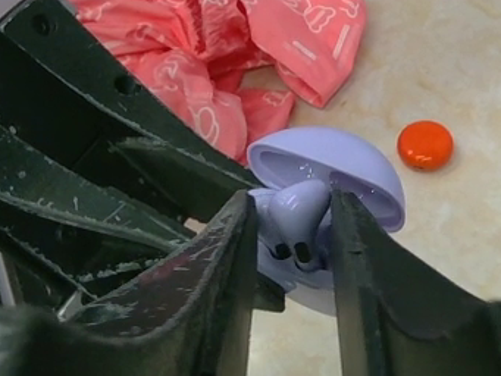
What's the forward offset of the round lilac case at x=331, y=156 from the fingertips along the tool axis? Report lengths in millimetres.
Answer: 10 mm
